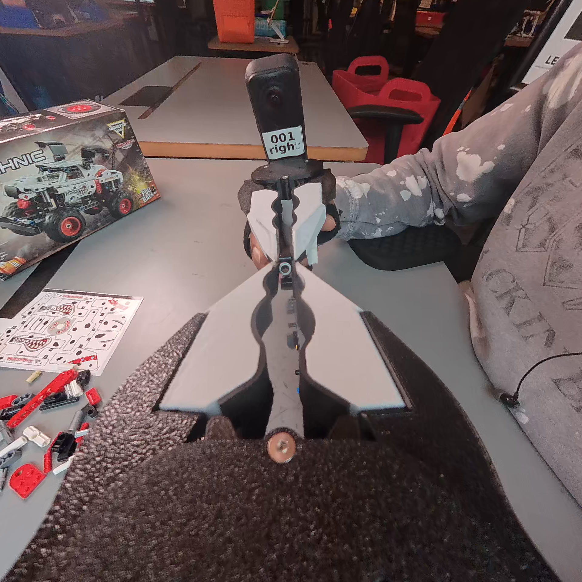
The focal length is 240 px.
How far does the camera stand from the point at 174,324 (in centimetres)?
30.2

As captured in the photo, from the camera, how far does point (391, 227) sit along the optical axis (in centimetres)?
38.3

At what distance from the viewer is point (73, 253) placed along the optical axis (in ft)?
1.223

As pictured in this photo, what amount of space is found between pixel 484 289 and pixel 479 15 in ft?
3.621

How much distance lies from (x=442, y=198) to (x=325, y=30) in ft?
14.879

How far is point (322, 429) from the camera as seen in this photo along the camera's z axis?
23.4cm

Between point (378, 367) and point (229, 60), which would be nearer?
point (378, 367)

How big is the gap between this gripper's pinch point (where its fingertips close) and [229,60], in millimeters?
1681

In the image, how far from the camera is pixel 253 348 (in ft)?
0.263

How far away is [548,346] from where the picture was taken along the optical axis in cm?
22.4

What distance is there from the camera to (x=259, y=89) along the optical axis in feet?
0.672

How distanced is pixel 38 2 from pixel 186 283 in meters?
3.156

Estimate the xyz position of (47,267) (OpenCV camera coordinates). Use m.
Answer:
(-0.351, -0.034, 0.352)

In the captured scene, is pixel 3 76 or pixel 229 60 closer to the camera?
pixel 3 76

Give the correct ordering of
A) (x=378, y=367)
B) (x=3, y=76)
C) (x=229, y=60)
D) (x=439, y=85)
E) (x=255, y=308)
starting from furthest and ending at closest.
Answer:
1. (x=229, y=60)
2. (x=439, y=85)
3. (x=3, y=76)
4. (x=255, y=308)
5. (x=378, y=367)

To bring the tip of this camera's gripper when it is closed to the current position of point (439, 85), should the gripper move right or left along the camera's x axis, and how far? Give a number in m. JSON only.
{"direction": "right", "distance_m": 0.553}

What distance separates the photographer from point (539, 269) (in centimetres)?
23.3

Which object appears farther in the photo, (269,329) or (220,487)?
(269,329)

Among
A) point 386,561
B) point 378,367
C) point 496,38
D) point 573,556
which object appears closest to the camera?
point 386,561

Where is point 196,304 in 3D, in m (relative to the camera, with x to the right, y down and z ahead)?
(-0.124, 0.018, 0.322)

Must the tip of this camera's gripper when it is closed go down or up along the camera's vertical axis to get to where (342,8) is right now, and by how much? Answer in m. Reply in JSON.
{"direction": "up", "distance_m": 3.218}

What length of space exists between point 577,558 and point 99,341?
47.2 cm

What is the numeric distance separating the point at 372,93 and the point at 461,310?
3.934ft

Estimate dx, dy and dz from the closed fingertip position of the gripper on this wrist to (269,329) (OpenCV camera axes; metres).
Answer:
(-0.027, 0.063, 0.149)

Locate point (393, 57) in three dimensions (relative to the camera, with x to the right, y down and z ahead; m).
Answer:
(1.439, -3.288, 3.433)

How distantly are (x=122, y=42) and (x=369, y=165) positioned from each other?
3.822 meters

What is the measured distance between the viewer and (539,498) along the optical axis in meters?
0.207
